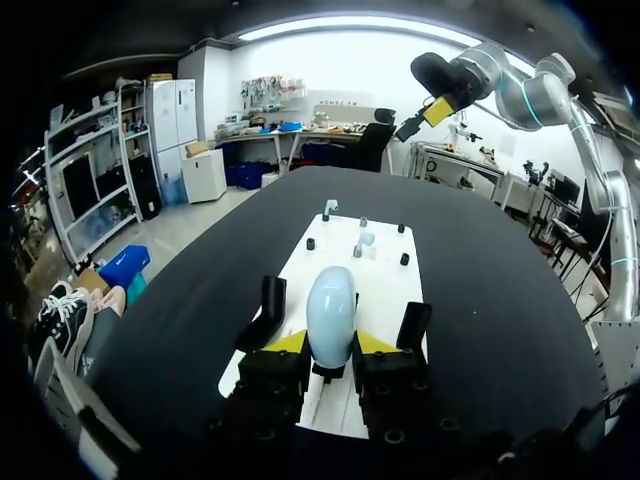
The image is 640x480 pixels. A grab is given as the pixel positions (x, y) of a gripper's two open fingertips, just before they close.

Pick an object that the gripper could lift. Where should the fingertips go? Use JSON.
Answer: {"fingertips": [[341, 247], [383, 256]]}

